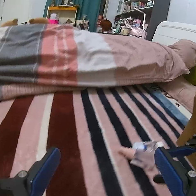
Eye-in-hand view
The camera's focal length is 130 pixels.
> Check which of point 119,49 and the folded striped duvet at 71,56 is farther from the camera.
Point 119,49.
> I wonder if the pillow at 188,51 is further away from the camera than the striped blanket at 71,138. (Y/N)
Y.
> Find out if point 50,121 is farther than 10cm from the camera
(Y/N)
Y.
> From the viewpoint of this shot, is point 30,36 under 90cm away? (Y/N)
Y.
> Which of these two is further from the camera: point 33,157, point 105,135?
Point 105,135.
> Compare the depth of point 117,188 and point 99,20; which is closer to the camera?
Point 117,188.
